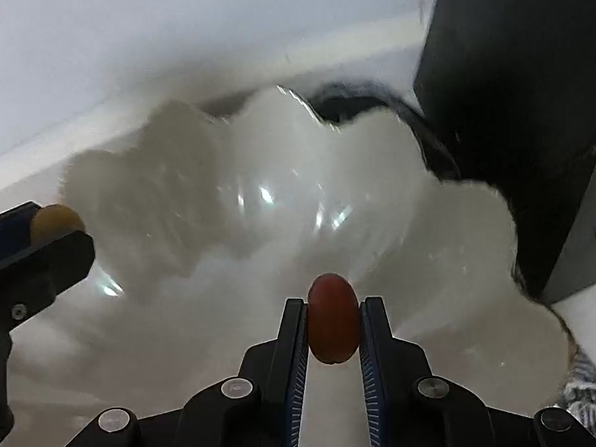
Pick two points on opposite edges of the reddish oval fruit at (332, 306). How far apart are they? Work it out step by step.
Actual size ~ 2.8 cm
Opposite edges: (331, 273), (335, 363)
Size in the image = sqrt((335 - 331)**2 + (363 - 273)**2) = 90 px
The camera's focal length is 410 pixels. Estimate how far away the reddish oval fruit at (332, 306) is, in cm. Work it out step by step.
Depth = focal length * actual size / size in the image = 410 * 2.8 / 90 = 12.8 cm
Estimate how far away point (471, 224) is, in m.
0.162
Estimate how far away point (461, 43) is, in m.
0.168
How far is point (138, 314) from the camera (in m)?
0.211
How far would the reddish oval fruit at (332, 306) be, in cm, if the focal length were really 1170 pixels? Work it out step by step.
Depth = focal length * actual size / size in the image = 1170 * 2.8 / 90 = 36.4 cm
